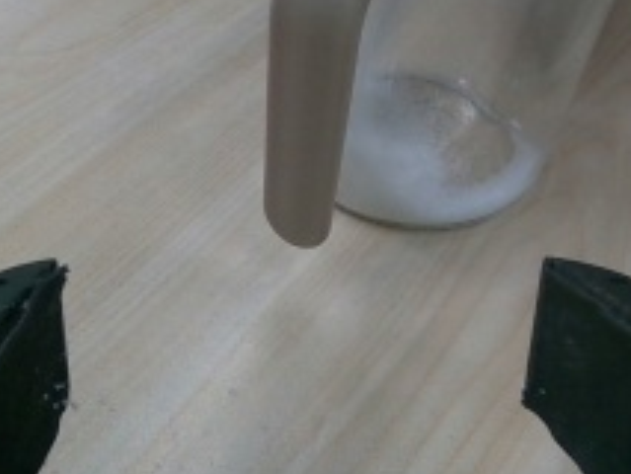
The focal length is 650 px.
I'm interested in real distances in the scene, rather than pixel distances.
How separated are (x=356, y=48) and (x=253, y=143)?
97mm

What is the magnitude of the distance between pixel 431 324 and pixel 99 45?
169mm

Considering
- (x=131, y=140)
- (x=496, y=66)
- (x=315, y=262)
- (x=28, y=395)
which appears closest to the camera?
(x=28, y=395)

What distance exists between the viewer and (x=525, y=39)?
0.154 m

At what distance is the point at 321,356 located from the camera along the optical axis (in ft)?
0.530

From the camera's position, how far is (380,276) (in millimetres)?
179

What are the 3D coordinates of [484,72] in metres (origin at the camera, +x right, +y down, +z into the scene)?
(0.040, -0.039, 0.159)

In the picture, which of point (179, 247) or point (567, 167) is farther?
point (567, 167)

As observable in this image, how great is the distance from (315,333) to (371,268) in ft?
0.088

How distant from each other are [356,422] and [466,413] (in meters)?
0.026

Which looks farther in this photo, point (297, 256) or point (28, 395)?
point (297, 256)

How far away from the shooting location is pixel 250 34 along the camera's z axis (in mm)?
255

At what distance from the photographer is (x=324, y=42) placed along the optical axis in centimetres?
11.7

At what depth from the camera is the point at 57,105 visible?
0.222 meters

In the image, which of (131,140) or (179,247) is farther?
(131,140)

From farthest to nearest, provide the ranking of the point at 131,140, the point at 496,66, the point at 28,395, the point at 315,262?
the point at 131,140 > the point at 315,262 > the point at 496,66 > the point at 28,395

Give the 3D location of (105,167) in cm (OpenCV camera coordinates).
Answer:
(-6.8, -2.2, 20.2)

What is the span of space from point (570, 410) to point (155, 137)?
161 mm

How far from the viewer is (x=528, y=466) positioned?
0.146m

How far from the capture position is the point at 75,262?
0.578ft

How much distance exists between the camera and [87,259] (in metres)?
0.177

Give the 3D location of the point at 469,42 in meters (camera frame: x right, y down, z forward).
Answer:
(0.034, -0.044, 0.151)

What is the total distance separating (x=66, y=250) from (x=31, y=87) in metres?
0.084
